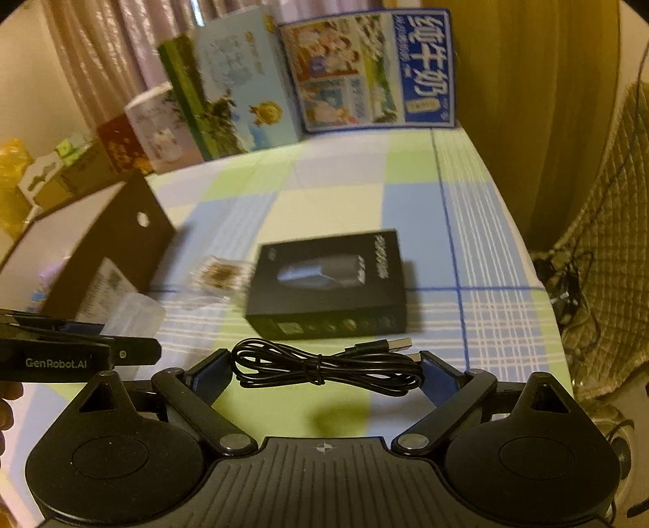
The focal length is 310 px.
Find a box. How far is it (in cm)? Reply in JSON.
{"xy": [334, 286], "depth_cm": 22.8}
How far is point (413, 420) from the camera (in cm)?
19.1
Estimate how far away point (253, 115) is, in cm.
46.7
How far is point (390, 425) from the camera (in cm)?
19.2
